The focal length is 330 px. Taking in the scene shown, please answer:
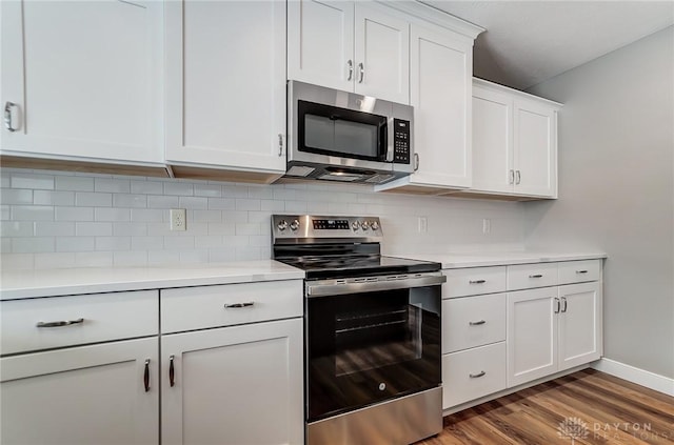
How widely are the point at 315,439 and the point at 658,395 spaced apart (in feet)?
7.75

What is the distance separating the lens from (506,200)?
2.96 meters

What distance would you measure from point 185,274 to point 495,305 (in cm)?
178

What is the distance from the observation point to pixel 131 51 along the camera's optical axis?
136cm

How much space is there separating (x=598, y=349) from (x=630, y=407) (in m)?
0.58

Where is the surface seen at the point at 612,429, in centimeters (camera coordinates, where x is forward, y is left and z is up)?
(180, -152, -114)

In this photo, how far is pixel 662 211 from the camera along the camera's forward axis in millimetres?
2240

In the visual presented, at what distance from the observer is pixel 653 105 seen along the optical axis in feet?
7.51

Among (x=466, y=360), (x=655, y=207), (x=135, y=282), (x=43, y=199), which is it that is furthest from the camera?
(x=655, y=207)

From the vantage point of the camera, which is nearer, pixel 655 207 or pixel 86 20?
pixel 86 20

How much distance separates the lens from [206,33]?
58.0 inches

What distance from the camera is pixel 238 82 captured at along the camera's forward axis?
5.04 feet

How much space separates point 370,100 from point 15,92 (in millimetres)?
1503

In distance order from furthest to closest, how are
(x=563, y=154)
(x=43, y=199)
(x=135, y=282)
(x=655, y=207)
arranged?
1. (x=563, y=154)
2. (x=655, y=207)
3. (x=43, y=199)
4. (x=135, y=282)

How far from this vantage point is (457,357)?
74.2 inches

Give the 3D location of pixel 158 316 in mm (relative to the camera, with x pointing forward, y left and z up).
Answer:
(1200, 656, -345)

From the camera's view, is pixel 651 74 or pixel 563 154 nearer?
pixel 651 74

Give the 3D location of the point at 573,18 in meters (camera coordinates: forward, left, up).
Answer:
(2.10, -1.52, 1.31)

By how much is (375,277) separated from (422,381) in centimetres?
64

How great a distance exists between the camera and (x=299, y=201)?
2090mm

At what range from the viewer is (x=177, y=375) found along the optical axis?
1.23m

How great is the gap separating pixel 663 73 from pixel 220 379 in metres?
3.31
